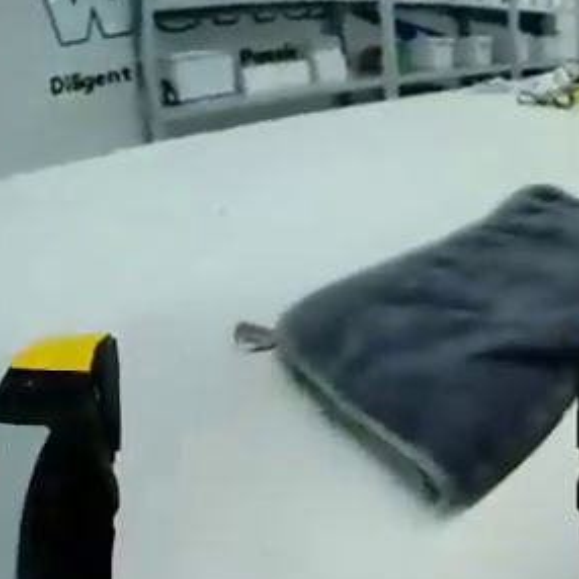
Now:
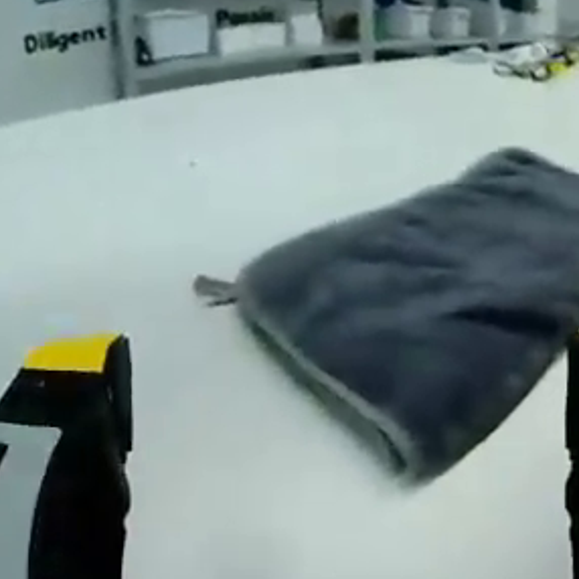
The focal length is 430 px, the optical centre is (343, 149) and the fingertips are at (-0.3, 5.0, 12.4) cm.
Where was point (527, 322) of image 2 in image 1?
[552, 359]
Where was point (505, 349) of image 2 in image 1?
[530, 385]
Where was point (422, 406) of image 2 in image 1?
[453, 443]
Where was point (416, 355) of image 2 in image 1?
[445, 395]
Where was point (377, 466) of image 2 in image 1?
[413, 499]
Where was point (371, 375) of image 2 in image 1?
[403, 416]
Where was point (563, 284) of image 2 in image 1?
out of view
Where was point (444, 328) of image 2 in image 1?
[472, 369]
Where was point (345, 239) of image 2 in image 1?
[377, 284]
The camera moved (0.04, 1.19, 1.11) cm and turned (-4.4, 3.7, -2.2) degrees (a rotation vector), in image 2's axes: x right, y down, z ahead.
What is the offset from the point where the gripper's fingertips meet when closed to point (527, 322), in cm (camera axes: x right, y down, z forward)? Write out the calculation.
Match in image 1: (552, 359)
Lens distortion: too large to triangulate
Estimated depth ≈ 19.6 cm
Right of the camera ≈ 9.6 cm
Down from the camera ≈ 9.0 cm
From the fingertips = (right, down, depth) - fingertips = (9.6, 9.0, 19.6) - (-0.3, 5.0, 12.4) = (9.9, 4.0, 7.2) cm
Is that point where the fingertips would close? no
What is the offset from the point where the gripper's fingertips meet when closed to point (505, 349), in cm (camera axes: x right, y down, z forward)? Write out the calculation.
Match in image 1: (530, 385)
Lens distortion: too large to triangulate
Estimated depth ≈ 18.3 cm
Right of the camera ≈ 7.9 cm
Down from the camera ≈ 9.7 cm
From the fingertips = (right, down, depth) - fingertips = (7.9, 9.7, 18.3) - (-0.3, 5.0, 12.4) = (8.2, 4.7, 5.9) cm
Is that point where the fingertips would close? no
